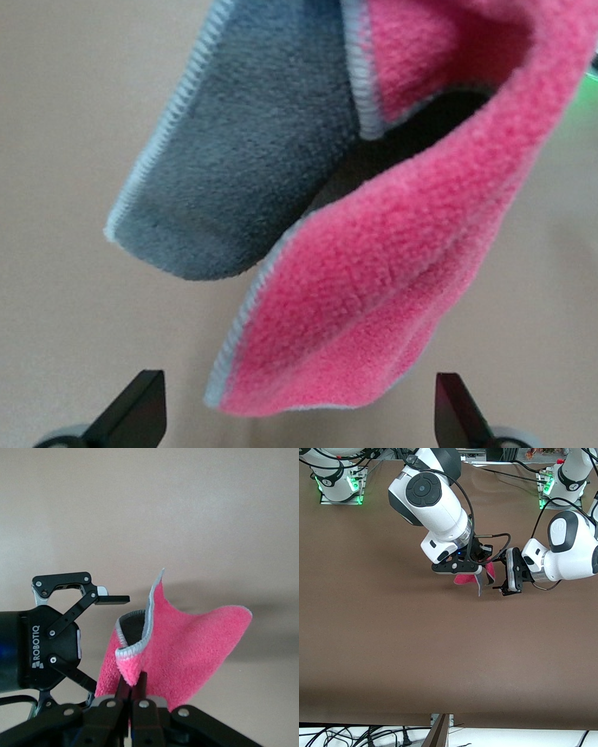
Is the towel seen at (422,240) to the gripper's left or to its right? right
